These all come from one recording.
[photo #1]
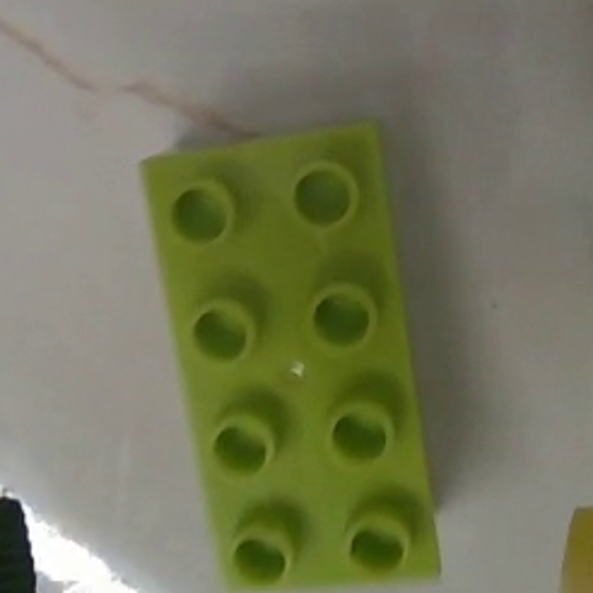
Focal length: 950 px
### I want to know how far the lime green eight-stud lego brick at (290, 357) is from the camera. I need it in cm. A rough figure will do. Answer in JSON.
{"value_cm": 13}

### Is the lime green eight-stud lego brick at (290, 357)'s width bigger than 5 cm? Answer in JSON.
{"value": false}

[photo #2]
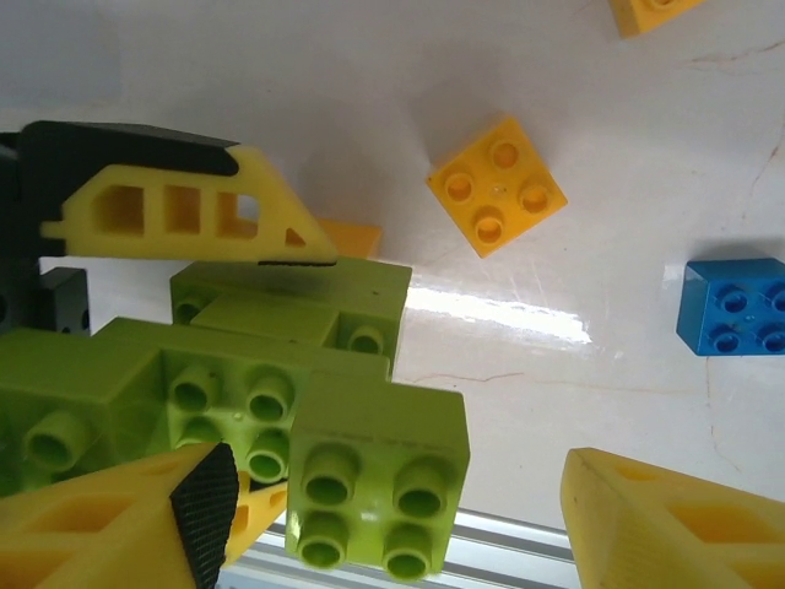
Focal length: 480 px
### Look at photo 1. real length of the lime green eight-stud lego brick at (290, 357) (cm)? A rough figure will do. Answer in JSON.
{"value_cm": 6}

